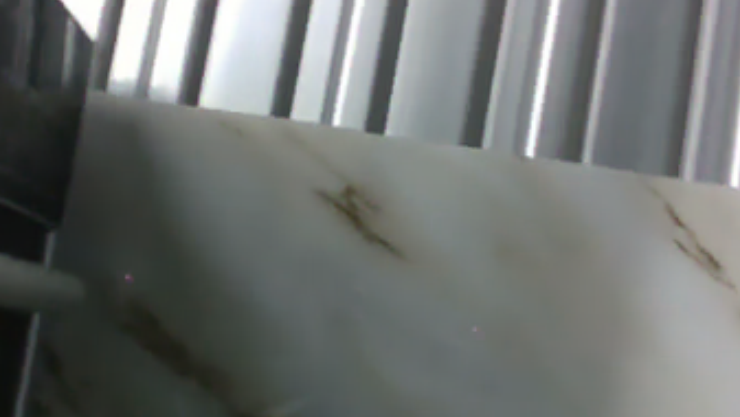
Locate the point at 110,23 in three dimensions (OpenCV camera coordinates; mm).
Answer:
(-113, -81, 425)

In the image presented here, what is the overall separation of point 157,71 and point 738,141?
0.235 m

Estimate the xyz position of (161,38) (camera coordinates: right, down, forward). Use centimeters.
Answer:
(-9.0, -7.4, 42.3)

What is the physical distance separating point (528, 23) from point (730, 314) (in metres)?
0.137

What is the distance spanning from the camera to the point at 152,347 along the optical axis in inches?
15.24

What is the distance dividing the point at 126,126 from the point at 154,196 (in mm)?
33

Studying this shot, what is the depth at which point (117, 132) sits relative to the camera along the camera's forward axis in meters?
0.404

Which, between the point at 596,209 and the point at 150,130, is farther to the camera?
the point at 150,130

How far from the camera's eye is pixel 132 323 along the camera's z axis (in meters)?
0.389

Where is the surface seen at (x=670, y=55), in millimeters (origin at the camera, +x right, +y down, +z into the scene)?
(117, -60, 408)

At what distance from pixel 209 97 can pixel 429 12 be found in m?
0.098

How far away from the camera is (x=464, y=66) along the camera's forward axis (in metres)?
0.412

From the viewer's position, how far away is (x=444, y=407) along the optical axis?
36.4 cm

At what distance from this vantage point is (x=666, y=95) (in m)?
0.405

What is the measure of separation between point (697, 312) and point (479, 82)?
0.121 meters

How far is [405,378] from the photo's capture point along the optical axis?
36.5 cm

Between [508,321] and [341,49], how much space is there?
0.440ft

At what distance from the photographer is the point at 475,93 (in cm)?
40.9

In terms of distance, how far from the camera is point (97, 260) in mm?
394

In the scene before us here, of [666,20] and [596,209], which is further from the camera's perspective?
[666,20]
